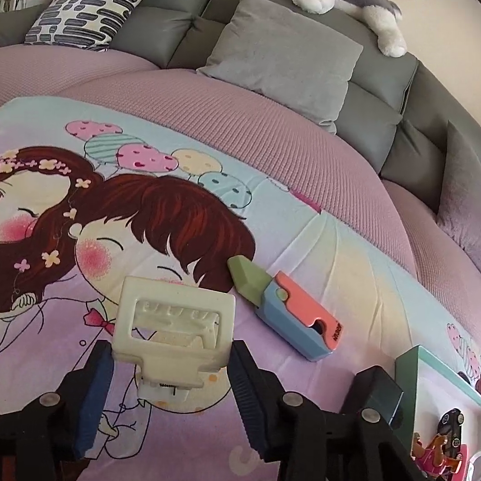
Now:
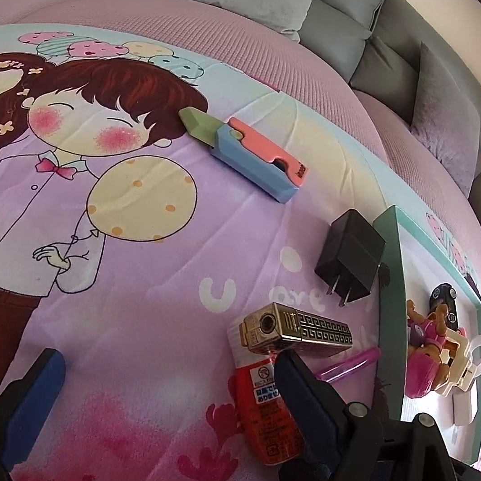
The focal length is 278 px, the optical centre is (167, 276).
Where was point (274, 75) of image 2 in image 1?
[315, 188]
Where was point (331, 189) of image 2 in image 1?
[361, 334]
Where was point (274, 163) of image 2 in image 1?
[313, 327]
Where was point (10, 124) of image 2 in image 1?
[56, 254]
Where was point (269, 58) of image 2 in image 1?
[310, 165]
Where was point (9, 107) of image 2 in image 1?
[55, 232]
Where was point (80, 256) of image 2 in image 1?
[128, 426]
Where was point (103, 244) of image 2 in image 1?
[149, 415]
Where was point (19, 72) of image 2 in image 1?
[65, 181]
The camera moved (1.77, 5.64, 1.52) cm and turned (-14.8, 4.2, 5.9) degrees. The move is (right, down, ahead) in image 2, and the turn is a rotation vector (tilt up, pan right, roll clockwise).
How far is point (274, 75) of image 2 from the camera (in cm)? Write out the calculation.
Match in image 1: (315, 188)
Lens distortion: too large to triangulate
Depth ≈ 30.8 cm
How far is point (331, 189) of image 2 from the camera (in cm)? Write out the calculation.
Match in image 1: (361, 334)
Lens distortion: too large to triangulate
Depth ≈ 20.5 cm
